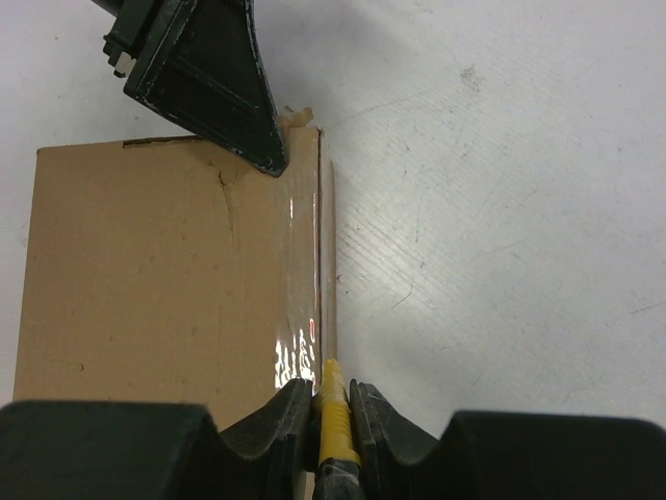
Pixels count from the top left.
### For the point at <462, 248> and the point at <282, 425>, whose distance to the camera is larger?
point at <462, 248>

### For the yellow-handled knife seen at <333, 411> and the point at <400, 394>, whose distance to the camera is larger?
point at <400, 394>

### For the point at <211, 256> and the point at <562, 34>, whose distance to the camera is larger?
point at <562, 34>

### Where along the depth axis is the point at <212, 347>, counting from the camera? Use centimetres. Leave out the unit.
21.7

